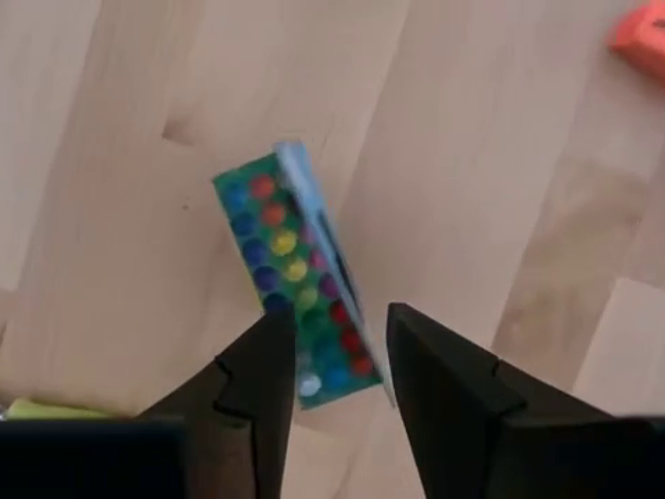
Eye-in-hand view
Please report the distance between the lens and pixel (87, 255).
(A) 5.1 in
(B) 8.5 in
(B)
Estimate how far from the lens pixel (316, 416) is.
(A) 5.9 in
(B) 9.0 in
(B)
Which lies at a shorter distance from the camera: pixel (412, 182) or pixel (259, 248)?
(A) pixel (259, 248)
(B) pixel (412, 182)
(A)
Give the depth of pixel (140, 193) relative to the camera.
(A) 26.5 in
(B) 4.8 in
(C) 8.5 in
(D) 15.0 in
(C)
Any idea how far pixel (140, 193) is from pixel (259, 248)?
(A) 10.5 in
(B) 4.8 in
(B)
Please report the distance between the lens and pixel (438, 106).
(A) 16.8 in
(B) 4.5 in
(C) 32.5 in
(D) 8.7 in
(D)
